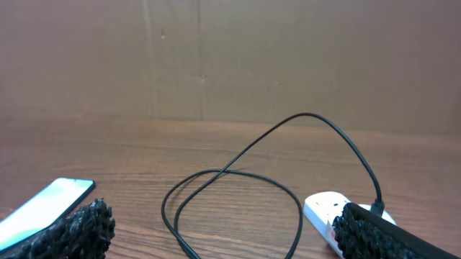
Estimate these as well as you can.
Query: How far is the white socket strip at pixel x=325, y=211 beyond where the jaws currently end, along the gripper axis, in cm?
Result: 16.3
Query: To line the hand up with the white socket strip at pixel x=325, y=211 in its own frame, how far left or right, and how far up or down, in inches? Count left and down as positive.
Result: [-5.0, 6.2]
